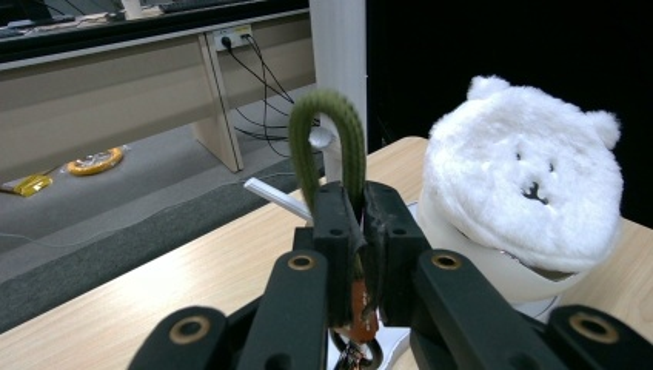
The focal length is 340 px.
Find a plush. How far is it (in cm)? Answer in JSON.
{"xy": [524, 182], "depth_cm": 23.1}
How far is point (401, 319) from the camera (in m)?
0.08
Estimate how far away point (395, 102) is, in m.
1.23
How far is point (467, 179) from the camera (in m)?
0.22
